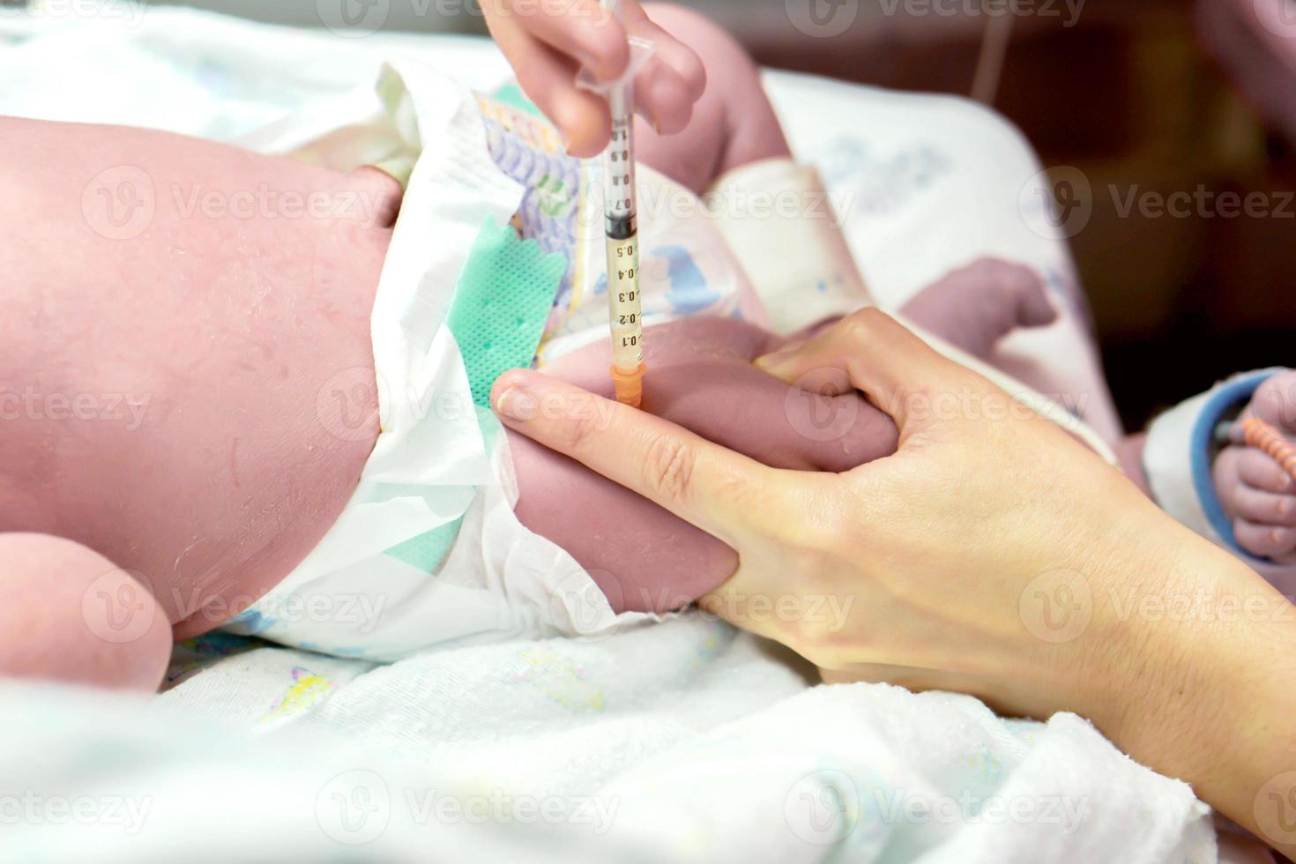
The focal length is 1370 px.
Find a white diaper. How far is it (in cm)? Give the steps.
Pixel: (430, 416)
Endpoints: (405, 654), (540, 121)
Size in the image = √((540 - 405)² + (654 - 121)²) = 550 px
Physical size ≈ 14.1 cm
Depth = focal length · physical size / size in the image = 1370 · 14.1 / 550 = 35.1 cm
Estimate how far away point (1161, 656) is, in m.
0.331
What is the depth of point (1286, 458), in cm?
38.1
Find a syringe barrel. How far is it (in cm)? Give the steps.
Pixel: (625, 302)
Endpoints: (622, 239), (628, 372)
Size in the image = √((628 - 622)² + (372 - 239)²) = 133 px
Physical size ≈ 3.2 cm
Depth = focal length · physical size / size in the image = 1370 · 3.2 / 133 = 33.0 cm
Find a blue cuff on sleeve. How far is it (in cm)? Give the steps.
Pixel: (1204, 450)
Endpoints: (1212, 527), (1226, 383)
Size in the image = √((1226 - 1212)² + (527 - 383)²) = 145 px
Physical size ≈ 4.3 cm
Depth = focal length · physical size / size in the image = 1370 · 4.3 / 145 = 40.6 cm
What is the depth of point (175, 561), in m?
0.324
